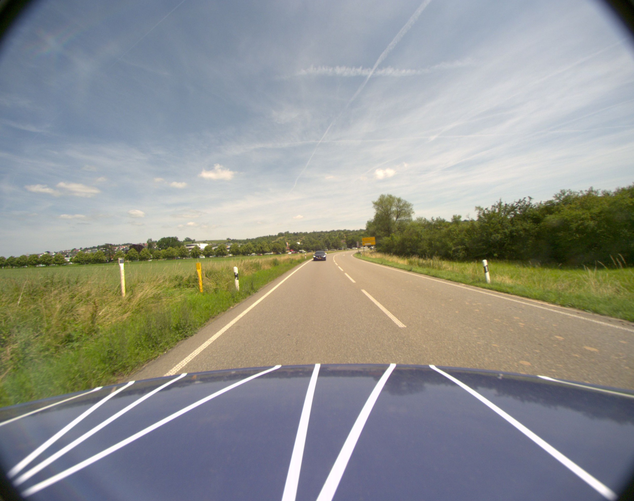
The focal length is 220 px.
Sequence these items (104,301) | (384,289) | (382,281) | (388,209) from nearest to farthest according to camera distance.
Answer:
(104,301) < (384,289) < (382,281) < (388,209)

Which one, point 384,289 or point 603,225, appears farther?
point 603,225

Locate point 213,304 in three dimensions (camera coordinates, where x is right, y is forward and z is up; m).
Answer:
(-3.10, 6.60, -1.53)

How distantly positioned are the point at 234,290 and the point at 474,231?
99.0 ft

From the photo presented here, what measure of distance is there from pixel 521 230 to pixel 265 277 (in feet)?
81.9

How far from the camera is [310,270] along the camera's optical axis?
691 inches

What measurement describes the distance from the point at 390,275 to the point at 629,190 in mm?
18084

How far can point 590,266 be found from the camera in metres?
17.0

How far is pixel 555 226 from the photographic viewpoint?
17.5m

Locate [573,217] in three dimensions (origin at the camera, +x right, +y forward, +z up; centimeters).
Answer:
(1908, 1663, 265)

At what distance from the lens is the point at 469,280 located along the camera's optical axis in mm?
9093

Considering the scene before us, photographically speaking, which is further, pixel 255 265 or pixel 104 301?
pixel 255 265

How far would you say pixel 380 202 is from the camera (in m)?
59.2

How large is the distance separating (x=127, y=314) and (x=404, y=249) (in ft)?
138

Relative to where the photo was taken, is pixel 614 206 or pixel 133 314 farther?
pixel 614 206

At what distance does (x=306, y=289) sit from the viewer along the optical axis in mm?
9389

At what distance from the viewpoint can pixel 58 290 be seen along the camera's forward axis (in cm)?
646

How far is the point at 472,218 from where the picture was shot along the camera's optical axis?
87.3 ft

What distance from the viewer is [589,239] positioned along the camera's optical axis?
1578 centimetres

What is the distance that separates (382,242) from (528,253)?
32027 millimetres

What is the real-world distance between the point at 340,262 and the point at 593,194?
2188 cm

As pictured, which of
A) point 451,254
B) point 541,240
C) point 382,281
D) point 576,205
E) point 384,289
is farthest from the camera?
point 451,254

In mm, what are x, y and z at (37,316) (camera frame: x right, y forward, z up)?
(-5786, 4580, -1303)
